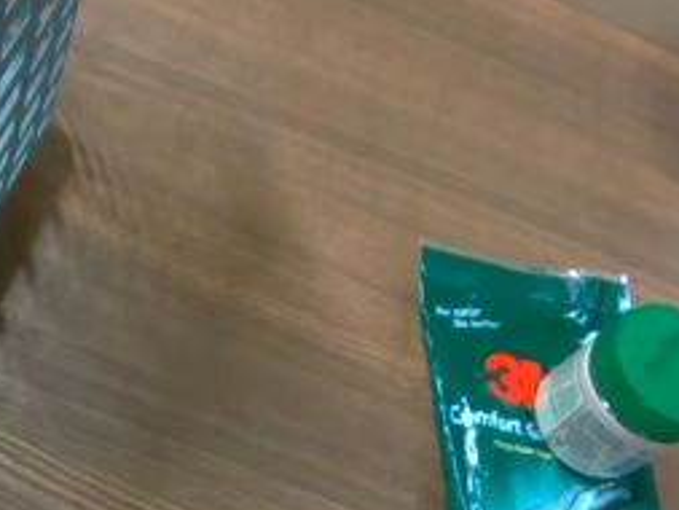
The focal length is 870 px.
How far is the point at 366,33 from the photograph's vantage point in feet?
2.104

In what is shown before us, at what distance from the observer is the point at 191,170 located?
0.526 meters

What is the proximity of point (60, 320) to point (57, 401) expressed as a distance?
46 millimetres

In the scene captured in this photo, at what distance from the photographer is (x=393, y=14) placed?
66.1 centimetres

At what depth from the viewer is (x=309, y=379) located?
18.83 inches

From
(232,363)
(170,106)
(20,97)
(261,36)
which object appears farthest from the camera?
(261,36)

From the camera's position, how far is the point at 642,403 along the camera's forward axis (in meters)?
0.432

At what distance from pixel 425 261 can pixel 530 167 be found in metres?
0.139

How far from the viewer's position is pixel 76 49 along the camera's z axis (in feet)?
1.792

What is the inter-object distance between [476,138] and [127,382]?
306mm

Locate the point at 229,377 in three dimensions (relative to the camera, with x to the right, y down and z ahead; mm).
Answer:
(-60, 66, 463)

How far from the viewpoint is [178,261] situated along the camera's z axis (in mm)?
489

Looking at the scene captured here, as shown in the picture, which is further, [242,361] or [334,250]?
[334,250]

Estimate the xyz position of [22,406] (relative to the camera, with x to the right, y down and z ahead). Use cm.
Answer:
(-15.8, 7.6, 41.6)

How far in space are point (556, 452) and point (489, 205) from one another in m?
0.174

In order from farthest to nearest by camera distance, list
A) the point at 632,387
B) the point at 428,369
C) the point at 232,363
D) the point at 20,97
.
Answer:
1. the point at 428,369
2. the point at 232,363
3. the point at 632,387
4. the point at 20,97

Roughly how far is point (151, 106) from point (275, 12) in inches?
5.24

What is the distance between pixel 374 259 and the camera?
0.536m

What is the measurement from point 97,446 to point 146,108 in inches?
8.76

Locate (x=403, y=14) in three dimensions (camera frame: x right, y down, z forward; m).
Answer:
(0.045, -0.177, 0.665)

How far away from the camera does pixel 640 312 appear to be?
456 mm

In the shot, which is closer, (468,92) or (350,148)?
(350,148)
